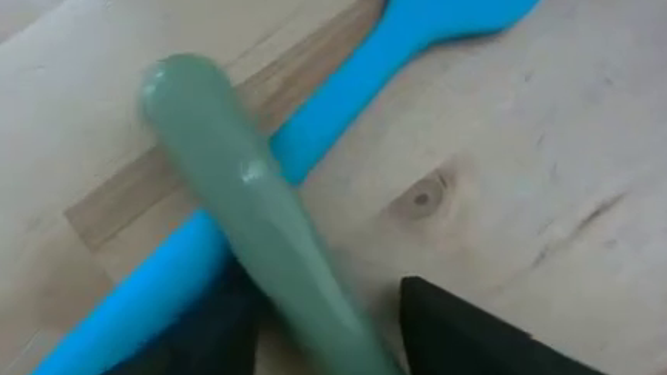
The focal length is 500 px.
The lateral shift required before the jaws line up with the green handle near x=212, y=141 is 2.4 cm left.
